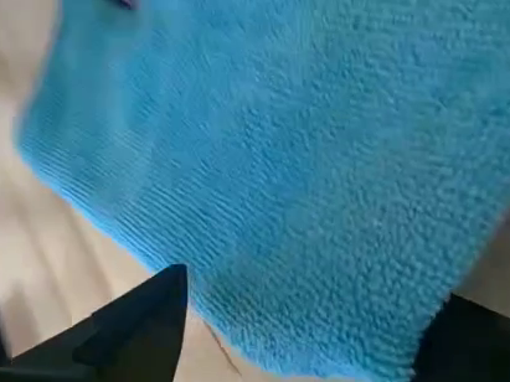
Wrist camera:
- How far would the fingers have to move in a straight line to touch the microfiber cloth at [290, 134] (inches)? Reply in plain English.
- From the end effector fingertips to the microfiber cloth at [290, 134] it is 1.6 inches.
